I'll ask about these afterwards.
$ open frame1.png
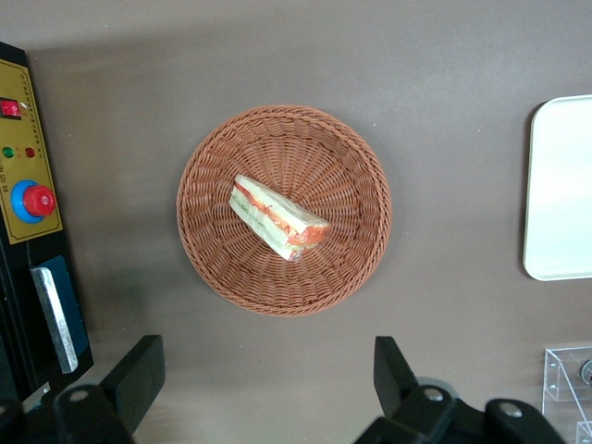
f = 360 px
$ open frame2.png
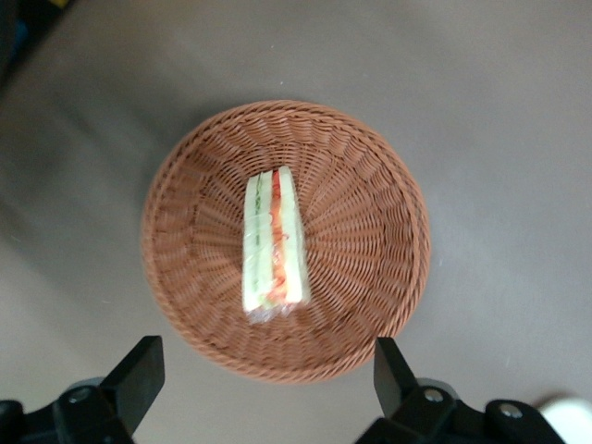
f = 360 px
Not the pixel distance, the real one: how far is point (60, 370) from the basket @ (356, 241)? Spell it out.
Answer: forty-two centimetres
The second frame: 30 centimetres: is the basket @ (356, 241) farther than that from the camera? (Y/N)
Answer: Y
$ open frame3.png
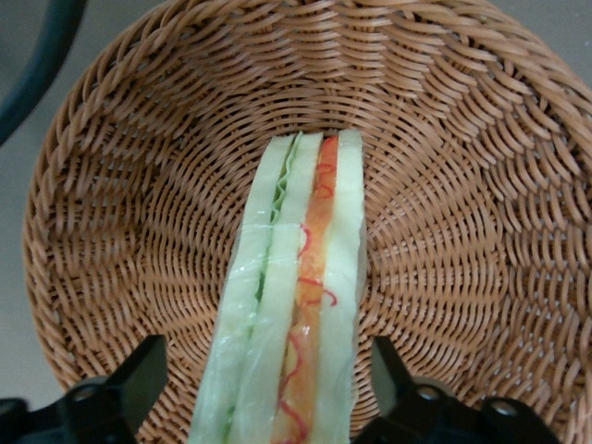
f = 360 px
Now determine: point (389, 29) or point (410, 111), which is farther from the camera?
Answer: point (410, 111)
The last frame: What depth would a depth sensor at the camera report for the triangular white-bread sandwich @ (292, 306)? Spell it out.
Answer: thirteen centimetres
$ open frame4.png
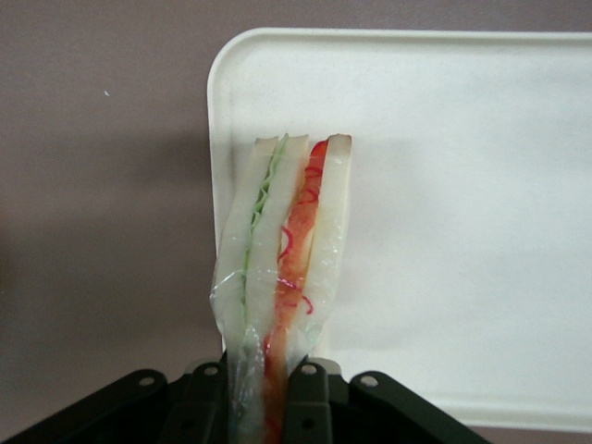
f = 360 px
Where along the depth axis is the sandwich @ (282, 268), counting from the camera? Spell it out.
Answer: thirteen centimetres
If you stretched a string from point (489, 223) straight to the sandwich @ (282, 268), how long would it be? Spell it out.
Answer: sixteen centimetres
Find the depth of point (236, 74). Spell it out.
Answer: twenty-one centimetres
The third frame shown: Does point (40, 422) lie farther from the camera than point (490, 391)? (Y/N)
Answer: N
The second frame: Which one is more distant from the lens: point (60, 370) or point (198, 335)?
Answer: point (60, 370)
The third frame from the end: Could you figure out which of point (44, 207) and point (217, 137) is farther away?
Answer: point (44, 207)
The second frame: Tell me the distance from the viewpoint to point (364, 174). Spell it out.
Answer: thirty-eight centimetres
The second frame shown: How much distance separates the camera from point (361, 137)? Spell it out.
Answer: thirty-three centimetres
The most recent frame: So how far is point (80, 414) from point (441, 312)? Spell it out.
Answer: twenty-two centimetres
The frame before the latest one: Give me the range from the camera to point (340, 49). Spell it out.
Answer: seventeen centimetres
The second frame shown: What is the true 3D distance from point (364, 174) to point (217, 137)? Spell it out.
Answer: sixteen centimetres
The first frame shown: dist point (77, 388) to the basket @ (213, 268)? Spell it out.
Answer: forty-two centimetres
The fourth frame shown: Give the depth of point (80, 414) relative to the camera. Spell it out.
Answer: ten centimetres
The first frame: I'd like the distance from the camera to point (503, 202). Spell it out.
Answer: fifty-three centimetres
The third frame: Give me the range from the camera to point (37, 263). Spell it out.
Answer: eighteen centimetres
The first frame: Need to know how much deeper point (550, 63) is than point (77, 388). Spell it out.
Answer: thirty-eight centimetres
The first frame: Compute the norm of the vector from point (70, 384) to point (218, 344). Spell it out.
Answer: twenty-two centimetres
